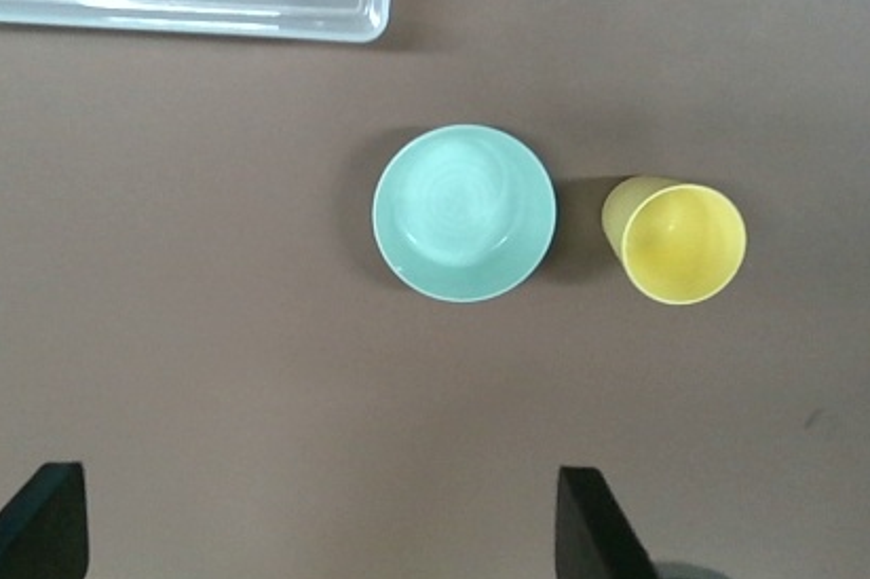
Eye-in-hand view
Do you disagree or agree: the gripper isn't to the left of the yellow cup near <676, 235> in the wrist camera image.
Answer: Disagree.
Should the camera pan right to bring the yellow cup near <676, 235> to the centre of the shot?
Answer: Yes.
